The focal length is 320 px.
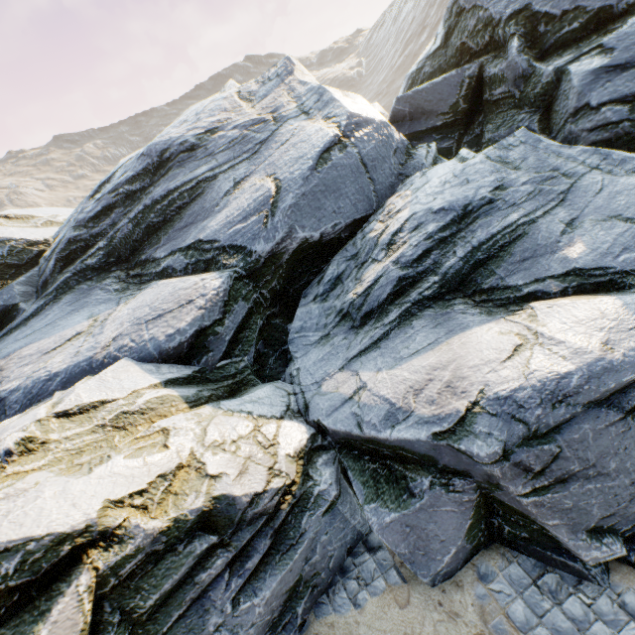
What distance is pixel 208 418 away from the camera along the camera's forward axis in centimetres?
479

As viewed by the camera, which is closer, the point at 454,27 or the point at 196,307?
the point at 196,307

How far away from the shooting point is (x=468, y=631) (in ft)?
11.7

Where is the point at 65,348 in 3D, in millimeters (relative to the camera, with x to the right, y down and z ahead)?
(-5288, 657, 6676)

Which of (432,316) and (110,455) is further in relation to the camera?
(432,316)

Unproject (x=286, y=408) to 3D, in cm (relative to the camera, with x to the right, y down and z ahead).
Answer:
(-52, 152, 531)

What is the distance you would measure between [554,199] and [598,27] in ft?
19.0

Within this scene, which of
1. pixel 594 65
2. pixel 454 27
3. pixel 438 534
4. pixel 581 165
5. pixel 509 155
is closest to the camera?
pixel 438 534

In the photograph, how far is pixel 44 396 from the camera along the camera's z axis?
5812mm

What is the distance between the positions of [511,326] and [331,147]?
5666 millimetres

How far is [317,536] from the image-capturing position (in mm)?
4289

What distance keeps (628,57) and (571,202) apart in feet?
14.5

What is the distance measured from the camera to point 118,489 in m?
3.50

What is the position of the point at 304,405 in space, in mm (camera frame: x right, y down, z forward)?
(-223, 1465, 5297)

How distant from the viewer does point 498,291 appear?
470 centimetres

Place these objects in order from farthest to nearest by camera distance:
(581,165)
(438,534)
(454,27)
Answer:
(454,27)
(581,165)
(438,534)

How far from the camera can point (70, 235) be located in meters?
10.3

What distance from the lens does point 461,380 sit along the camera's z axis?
12.4ft

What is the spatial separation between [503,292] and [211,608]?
550 centimetres

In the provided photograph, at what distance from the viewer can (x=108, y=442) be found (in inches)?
164

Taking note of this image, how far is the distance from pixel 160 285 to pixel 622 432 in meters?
8.15

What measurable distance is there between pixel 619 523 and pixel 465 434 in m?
1.88

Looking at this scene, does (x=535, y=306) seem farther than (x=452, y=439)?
Yes
